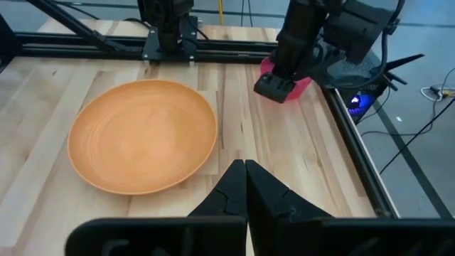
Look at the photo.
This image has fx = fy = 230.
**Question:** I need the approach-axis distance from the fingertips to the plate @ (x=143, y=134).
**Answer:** 29.6 centimetres

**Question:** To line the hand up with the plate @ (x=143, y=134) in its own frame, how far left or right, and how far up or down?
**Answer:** left: 16.2 centimetres, down: 10.0 centimetres

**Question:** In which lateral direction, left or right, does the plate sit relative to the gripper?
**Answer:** left

